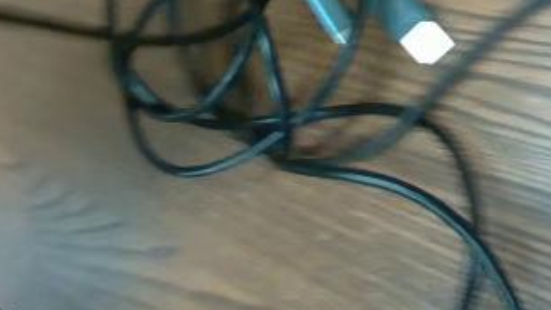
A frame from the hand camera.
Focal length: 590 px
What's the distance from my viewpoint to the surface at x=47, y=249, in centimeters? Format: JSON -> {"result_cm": 41.1}
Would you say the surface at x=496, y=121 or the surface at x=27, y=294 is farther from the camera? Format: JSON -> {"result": "surface at x=27, y=294"}
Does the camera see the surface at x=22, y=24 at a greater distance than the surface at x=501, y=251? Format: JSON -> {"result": true}
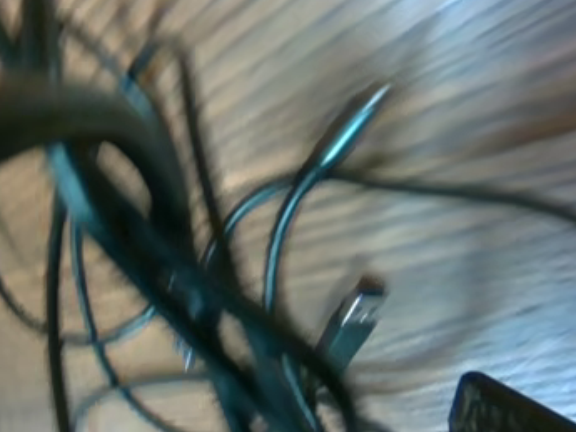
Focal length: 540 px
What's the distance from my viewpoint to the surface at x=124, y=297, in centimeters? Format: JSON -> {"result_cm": 24.5}
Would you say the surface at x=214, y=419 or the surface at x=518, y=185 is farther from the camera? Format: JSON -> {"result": "surface at x=214, y=419"}
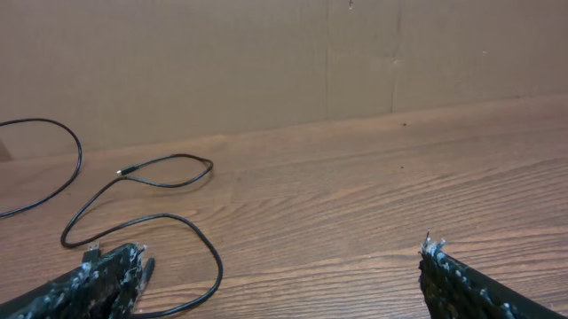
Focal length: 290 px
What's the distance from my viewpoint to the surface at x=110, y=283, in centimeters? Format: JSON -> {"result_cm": 7.7}
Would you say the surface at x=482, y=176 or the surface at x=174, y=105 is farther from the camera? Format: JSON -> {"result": "surface at x=174, y=105"}
